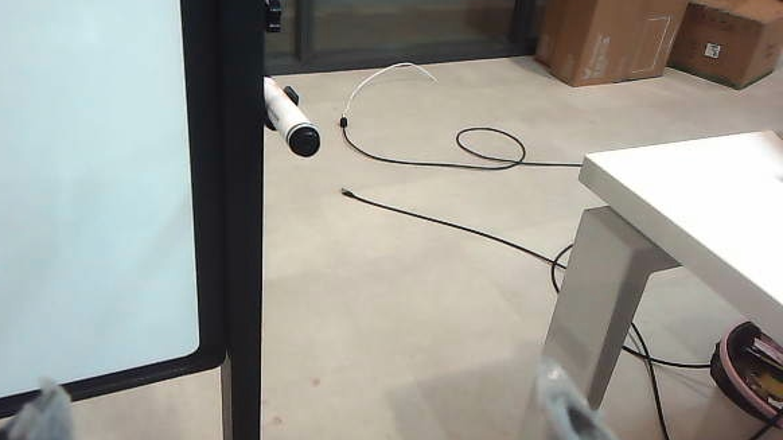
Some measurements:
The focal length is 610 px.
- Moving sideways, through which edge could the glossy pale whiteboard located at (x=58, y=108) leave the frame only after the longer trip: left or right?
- Right
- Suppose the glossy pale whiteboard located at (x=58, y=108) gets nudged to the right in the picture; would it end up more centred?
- Yes
